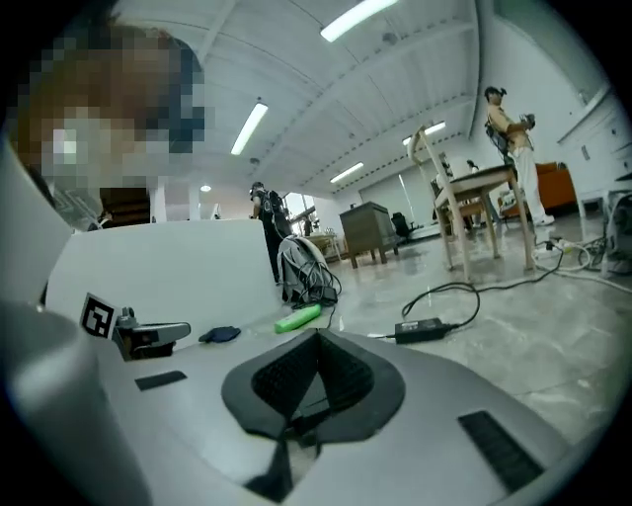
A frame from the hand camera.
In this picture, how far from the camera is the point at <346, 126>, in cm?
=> Depth: 275.1 cm.
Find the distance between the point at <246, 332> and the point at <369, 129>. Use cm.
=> That's roughly 439.3 cm.
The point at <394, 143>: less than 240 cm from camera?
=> no
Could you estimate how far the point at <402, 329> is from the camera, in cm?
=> The depth is 31.6 cm.
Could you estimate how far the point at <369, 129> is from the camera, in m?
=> Maybe 2.927 m.
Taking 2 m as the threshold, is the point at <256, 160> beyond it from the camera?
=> yes
